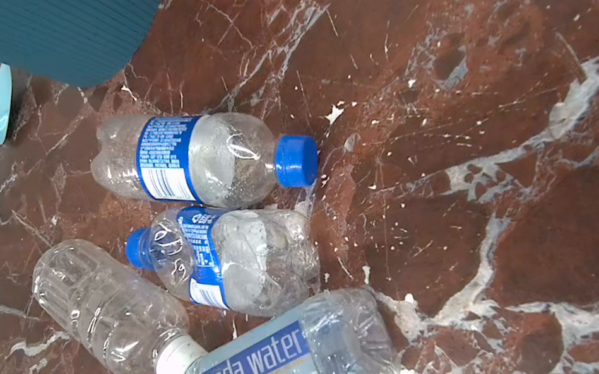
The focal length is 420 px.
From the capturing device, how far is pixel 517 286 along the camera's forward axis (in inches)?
8.28

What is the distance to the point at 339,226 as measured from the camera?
0.268 m

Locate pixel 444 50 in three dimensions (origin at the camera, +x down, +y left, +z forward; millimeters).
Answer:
(-72, -83, 253)

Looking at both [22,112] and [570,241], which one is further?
[22,112]

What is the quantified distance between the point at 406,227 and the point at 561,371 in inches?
3.94

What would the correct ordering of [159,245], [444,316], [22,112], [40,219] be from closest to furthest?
[444,316]
[159,245]
[40,219]
[22,112]

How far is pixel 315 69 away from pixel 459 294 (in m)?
0.166

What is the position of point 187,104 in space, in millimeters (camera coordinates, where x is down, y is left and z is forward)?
(-62, 92, 361)

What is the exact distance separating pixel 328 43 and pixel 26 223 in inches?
15.24

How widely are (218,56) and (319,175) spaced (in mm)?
136

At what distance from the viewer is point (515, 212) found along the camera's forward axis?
0.217 metres

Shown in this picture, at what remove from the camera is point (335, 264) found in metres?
0.265

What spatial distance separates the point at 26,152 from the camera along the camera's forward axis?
495 mm

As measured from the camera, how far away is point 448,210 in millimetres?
235

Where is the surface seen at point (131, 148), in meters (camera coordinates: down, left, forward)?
(-0.022, 0.110, 0.285)

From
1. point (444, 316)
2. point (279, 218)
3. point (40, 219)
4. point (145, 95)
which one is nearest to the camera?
point (444, 316)

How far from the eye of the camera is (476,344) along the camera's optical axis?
8.45 inches

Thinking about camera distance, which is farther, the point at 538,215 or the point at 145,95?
the point at 145,95

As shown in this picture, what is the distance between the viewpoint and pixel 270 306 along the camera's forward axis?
0.781 feet

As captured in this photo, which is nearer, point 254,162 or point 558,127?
point 558,127

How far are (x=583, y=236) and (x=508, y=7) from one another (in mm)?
119

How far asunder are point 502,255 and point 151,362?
22.6cm

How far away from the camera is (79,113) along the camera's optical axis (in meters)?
0.446
